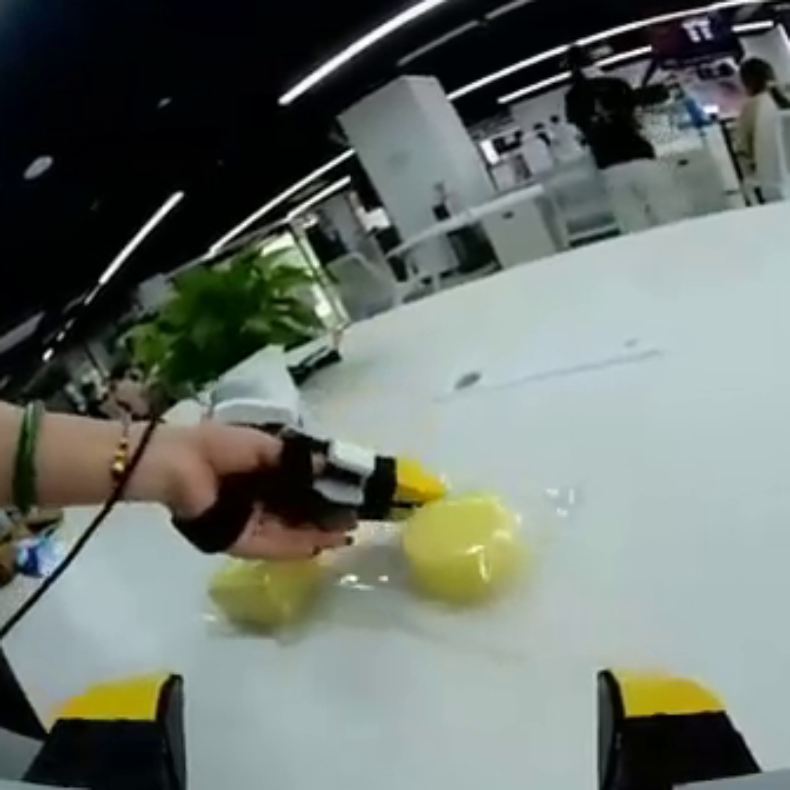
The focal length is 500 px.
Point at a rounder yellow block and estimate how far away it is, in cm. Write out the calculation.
Pixel: (464, 546)
Opposite edges: (408, 562), (521, 536)
Size in pixels = √((521 − 408)² + (562 − 536)²) = 116 px
Physical size ≈ 7.4 cm
Distance from the camera = focal length × physical size ÷ size in pixels = 500 × 7.4 ÷ 116 = 31.9 cm
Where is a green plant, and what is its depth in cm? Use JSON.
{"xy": [224, 311], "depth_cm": 80.6}
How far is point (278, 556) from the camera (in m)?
0.342
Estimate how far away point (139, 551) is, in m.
0.701
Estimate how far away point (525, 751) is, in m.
0.203
